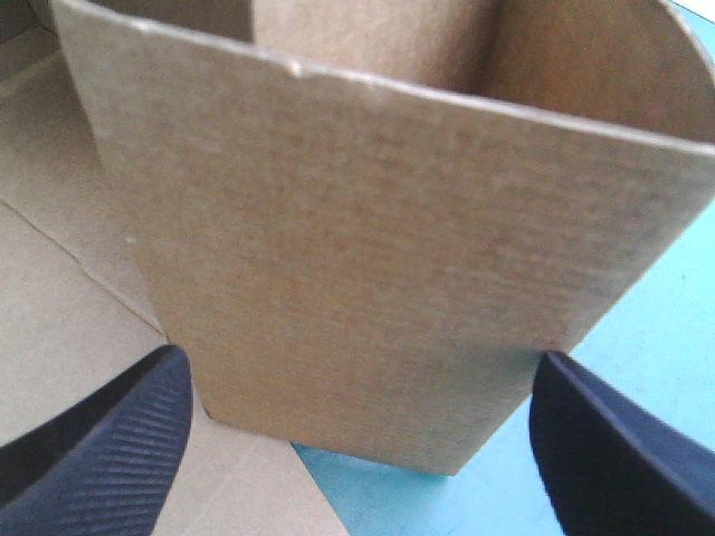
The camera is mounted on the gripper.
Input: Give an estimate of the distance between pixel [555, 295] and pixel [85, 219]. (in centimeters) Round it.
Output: 24 centimeters
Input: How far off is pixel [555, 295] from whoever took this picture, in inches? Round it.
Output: 4 inches
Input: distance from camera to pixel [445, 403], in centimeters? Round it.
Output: 16 centimeters
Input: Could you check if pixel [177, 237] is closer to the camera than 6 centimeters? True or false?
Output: false
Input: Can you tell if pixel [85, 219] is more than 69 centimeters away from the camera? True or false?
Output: false
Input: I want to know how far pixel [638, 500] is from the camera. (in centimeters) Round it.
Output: 8 centimeters
